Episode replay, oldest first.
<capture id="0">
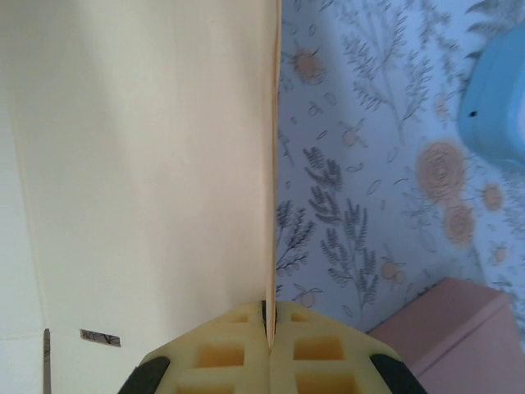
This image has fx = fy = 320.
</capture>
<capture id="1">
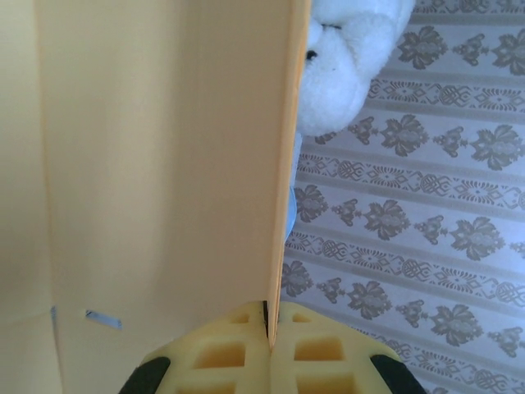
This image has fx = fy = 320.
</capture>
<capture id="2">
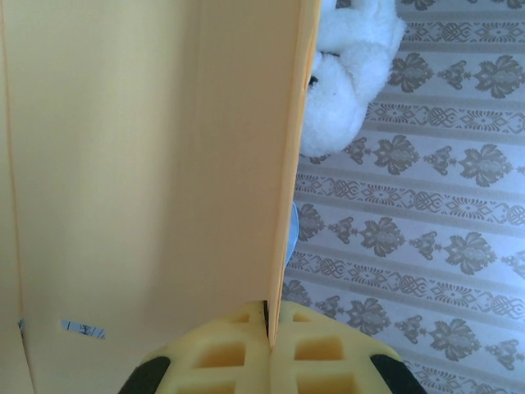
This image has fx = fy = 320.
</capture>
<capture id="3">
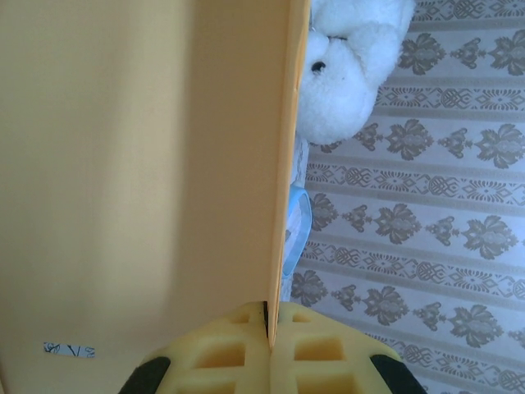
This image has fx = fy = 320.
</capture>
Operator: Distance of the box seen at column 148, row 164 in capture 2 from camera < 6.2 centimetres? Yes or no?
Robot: No
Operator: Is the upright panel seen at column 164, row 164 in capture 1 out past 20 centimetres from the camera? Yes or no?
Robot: No
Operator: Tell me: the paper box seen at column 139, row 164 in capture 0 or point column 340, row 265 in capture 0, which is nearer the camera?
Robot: The paper box seen at column 139, row 164 in capture 0
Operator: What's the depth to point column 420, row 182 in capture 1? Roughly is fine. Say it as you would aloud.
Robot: Fifty-two centimetres
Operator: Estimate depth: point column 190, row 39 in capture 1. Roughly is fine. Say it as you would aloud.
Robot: Ten centimetres
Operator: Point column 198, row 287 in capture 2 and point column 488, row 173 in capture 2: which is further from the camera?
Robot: Point column 488, row 173 in capture 2
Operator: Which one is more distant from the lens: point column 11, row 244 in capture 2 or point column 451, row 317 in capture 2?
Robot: Point column 451, row 317 in capture 2
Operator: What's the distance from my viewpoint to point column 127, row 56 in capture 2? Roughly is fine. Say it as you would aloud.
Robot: Eleven centimetres
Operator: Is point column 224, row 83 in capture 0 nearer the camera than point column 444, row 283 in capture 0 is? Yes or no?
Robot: Yes
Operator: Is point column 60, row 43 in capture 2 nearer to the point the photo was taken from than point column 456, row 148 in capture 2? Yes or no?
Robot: Yes
